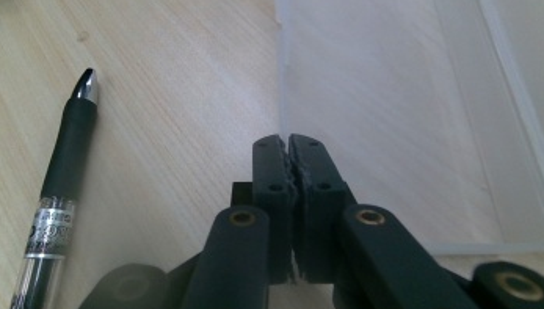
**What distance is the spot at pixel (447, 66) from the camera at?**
13.5 centimetres

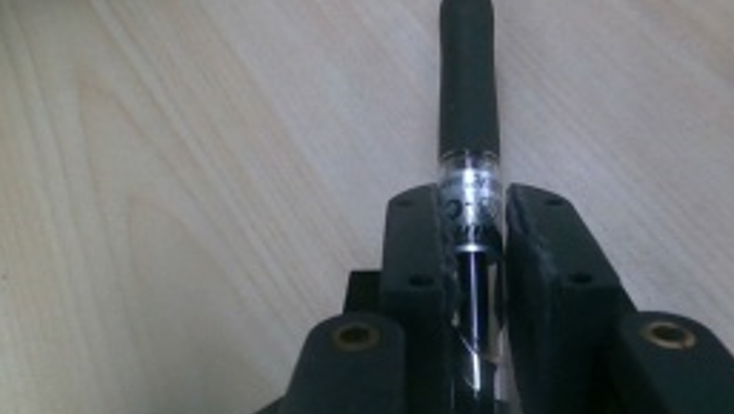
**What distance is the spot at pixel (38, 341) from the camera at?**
13.6 centimetres

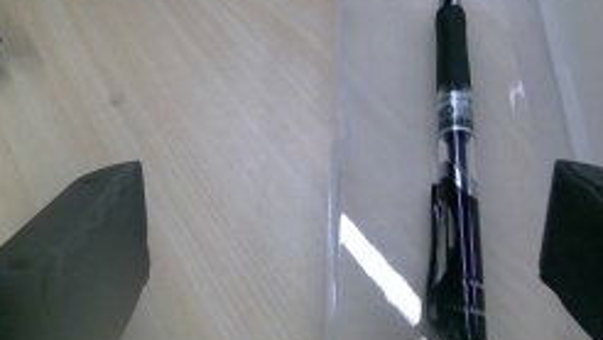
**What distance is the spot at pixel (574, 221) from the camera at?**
8.7 centimetres

